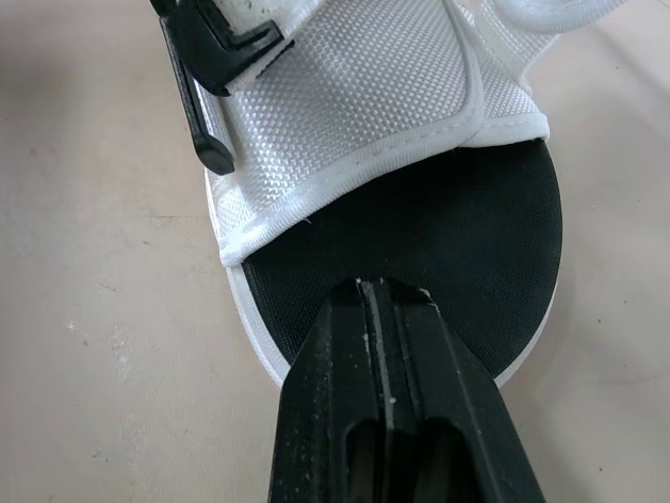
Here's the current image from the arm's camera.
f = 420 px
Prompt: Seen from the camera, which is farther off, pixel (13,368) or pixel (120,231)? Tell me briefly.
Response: I'd go with pixel (120,231).

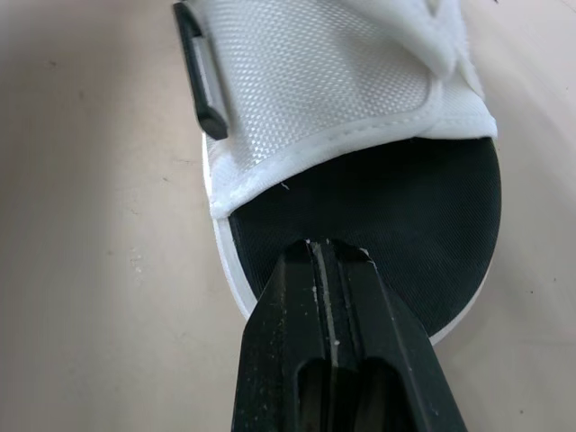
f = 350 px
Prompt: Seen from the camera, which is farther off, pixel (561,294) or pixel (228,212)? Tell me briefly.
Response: I'd go with pixel (561,294).

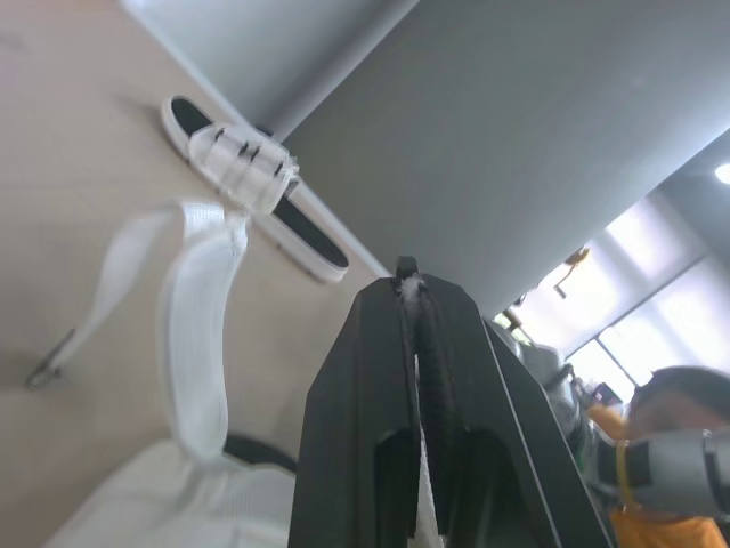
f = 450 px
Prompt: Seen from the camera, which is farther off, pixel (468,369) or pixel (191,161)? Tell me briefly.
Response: I'd go with pixel (191,161).

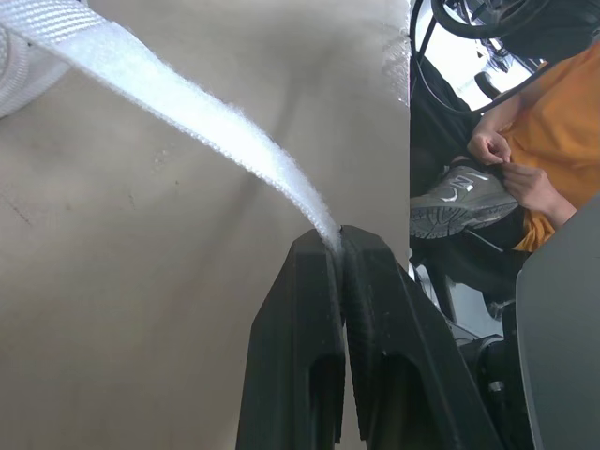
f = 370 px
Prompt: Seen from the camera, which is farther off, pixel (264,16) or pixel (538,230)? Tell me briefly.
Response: I'd go with pixel (538,230).

